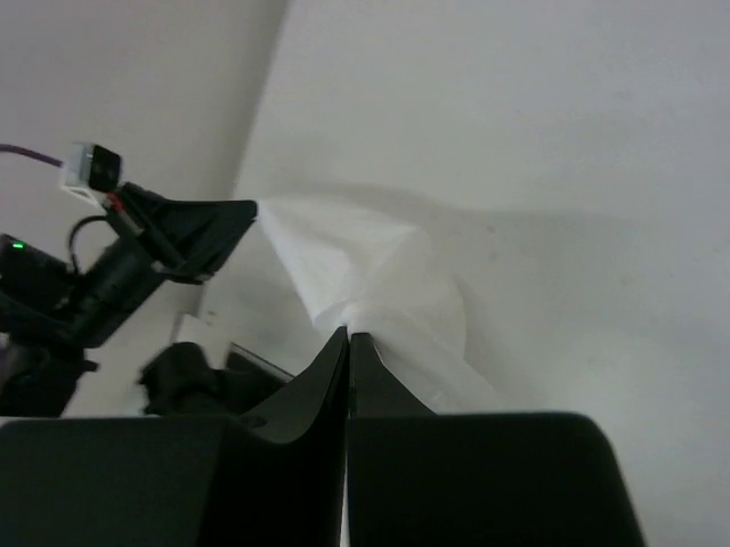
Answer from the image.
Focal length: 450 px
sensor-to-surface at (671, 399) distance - 285 mm
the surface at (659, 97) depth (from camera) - 327 mm
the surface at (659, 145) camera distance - 321 mm
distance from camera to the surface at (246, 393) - 551 mm
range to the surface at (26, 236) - 645 mm
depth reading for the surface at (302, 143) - 645 mm
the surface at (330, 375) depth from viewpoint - 102 mm
